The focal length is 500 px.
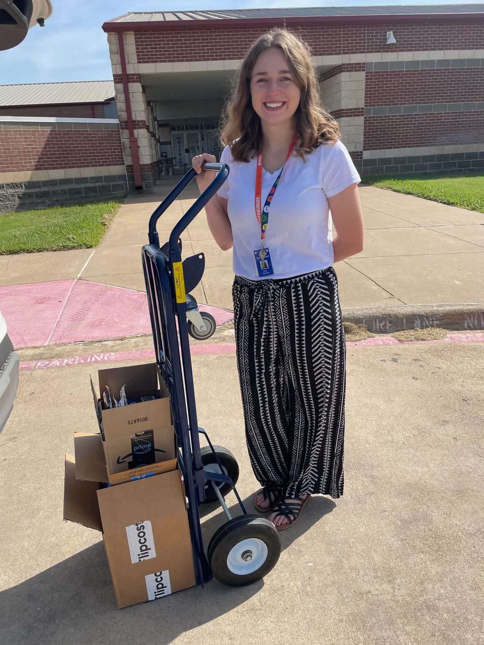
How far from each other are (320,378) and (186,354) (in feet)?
2.29

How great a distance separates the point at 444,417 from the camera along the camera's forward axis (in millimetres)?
3121

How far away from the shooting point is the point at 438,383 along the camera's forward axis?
3521 millimetres

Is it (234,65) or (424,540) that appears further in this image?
(234,65)

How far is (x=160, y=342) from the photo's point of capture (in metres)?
2.19

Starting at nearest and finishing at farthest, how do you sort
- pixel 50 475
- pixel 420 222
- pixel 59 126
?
pixel 50 475 < pixel 420 222 < pixel 59 126

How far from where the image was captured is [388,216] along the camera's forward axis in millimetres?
9148

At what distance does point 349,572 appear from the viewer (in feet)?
6.73

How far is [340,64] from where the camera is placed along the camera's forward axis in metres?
15.0

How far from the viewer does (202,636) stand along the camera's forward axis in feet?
5.92

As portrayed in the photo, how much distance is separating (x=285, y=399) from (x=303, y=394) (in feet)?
0.48

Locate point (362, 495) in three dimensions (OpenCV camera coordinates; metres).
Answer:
(0.61, 0.88, 2.50)

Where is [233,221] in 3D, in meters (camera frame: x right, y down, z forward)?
(-0.04, -0.43, 2.10)

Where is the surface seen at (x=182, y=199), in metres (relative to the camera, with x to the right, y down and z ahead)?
(-1.54, -3.17, 12.80)

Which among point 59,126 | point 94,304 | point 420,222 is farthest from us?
point 59,126

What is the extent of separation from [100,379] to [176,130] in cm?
2706

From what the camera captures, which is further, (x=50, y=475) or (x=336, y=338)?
(x=50, y=475)

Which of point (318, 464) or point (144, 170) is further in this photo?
point (144, 170)

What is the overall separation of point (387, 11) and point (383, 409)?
59.8 ft

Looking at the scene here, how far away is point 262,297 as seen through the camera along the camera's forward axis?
211 centimetres

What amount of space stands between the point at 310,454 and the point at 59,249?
6443 millimetres

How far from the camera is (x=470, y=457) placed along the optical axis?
274 cm

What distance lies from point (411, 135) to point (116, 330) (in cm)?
1440
